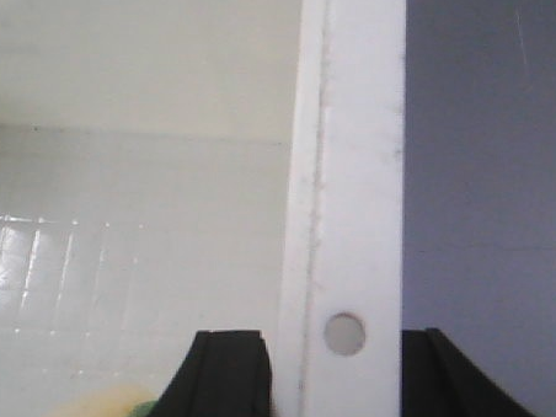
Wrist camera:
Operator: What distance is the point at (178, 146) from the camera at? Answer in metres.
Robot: around 0.42 metres
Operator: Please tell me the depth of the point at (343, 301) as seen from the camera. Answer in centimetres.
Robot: around 9 centimetres
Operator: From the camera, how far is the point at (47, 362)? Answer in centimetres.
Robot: around 34 centimetres
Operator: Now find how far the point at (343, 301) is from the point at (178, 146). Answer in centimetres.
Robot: around 35 centimetres
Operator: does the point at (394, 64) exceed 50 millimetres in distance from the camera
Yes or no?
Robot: yes
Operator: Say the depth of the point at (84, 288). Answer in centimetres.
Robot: around 36 centimetres
